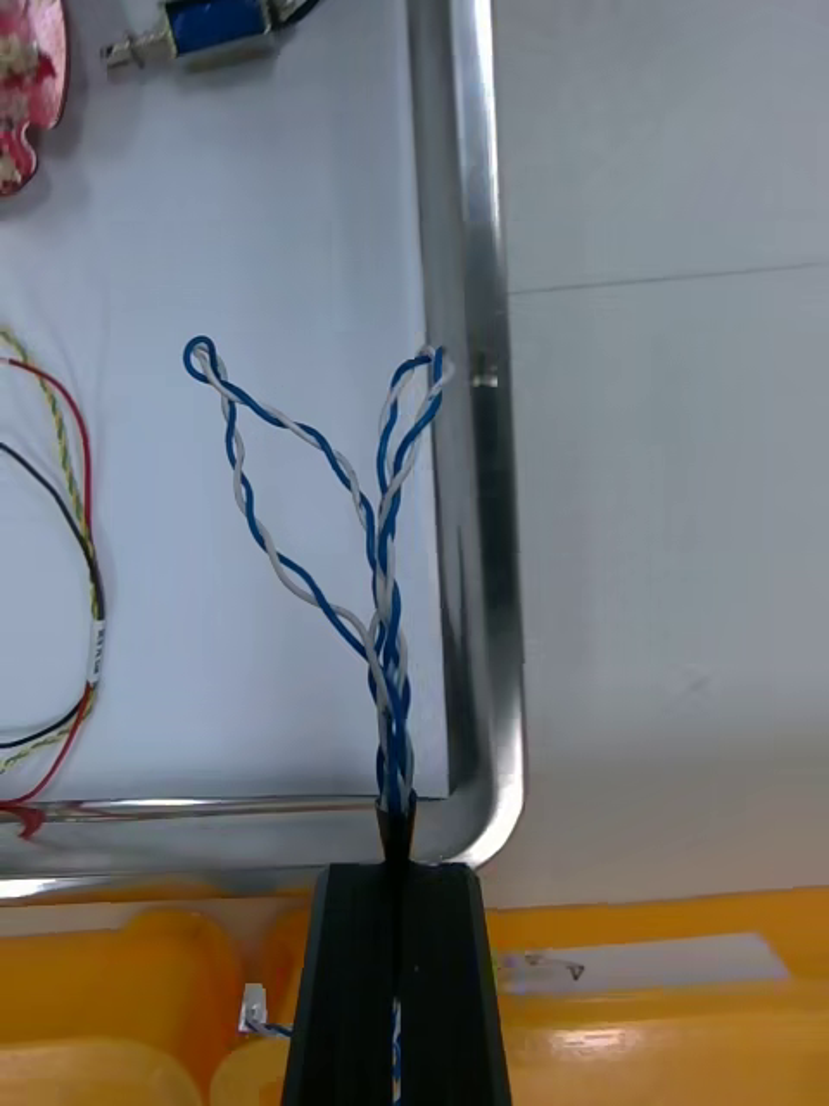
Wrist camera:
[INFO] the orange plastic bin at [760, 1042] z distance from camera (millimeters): 197
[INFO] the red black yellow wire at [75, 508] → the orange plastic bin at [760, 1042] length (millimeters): 272
